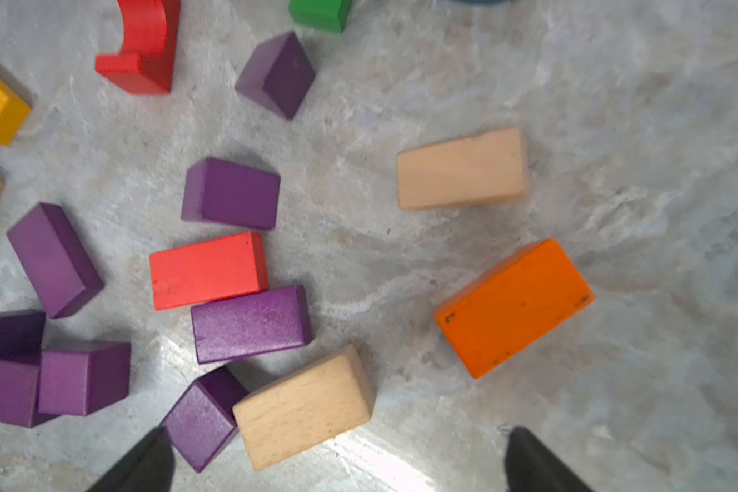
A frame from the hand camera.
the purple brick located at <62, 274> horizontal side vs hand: left
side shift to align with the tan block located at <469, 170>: 0.060 meters to the right
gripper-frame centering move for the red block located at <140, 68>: 0.120 meters to the left, then 0.071 meters up
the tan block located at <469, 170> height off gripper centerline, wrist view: 0.030 meters up
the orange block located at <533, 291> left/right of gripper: right
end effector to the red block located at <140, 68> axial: 0.168 meters
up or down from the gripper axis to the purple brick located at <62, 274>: down
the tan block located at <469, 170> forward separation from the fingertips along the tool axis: 0.121 meters
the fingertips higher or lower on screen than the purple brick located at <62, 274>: lower
